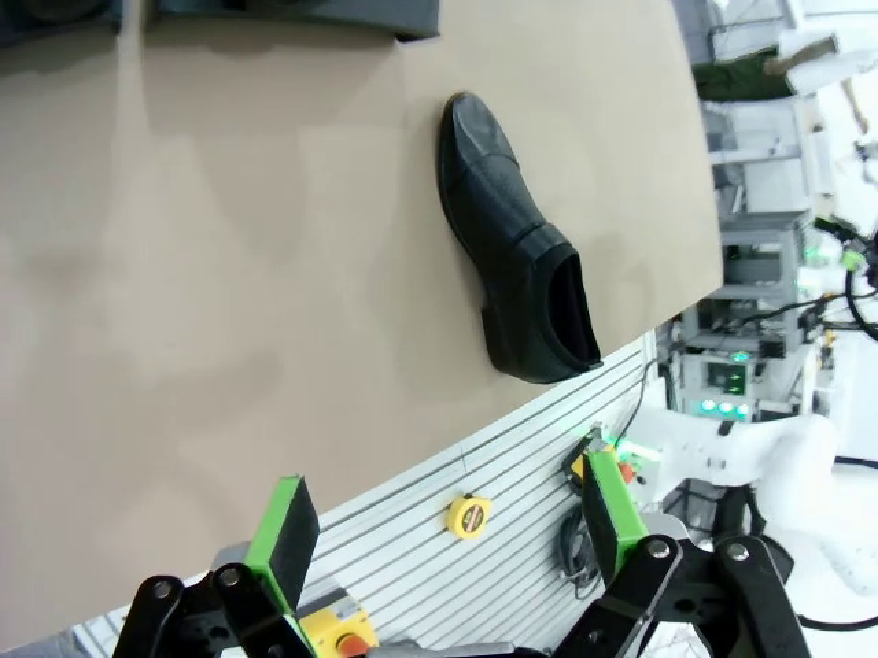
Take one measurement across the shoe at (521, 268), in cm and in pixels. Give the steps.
True span ~ 27.4 cm
Endpoints: (467, 91), (557, 382)
Span in pixels = sqrt((557 - 467)**2 + (382 - 91)**2) = 305 px
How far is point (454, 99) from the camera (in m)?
0.411
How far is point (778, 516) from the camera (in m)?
0.611
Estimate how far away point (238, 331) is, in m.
0.330
